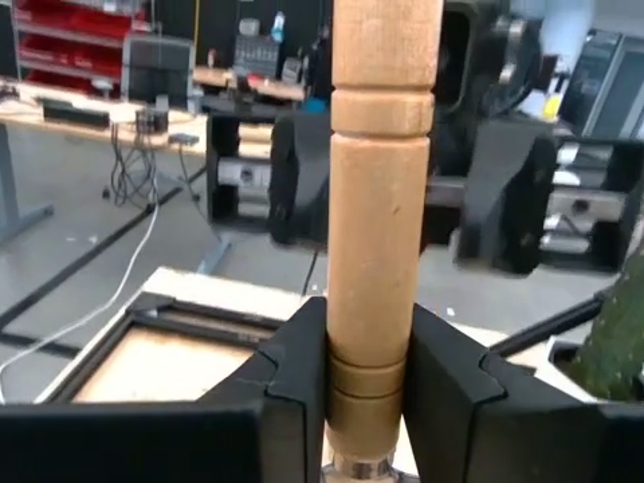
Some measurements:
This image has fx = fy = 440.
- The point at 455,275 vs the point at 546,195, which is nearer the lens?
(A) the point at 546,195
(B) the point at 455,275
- A
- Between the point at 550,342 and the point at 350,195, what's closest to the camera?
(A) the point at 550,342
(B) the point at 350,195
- B
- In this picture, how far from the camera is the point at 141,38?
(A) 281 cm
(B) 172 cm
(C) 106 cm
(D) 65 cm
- A
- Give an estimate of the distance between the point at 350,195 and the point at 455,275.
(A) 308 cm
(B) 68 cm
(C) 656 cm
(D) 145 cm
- A
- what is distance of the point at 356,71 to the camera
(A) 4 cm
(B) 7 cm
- B
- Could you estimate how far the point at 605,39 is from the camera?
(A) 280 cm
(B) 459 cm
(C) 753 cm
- B
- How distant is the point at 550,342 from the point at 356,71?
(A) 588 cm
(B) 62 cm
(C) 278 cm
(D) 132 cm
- B
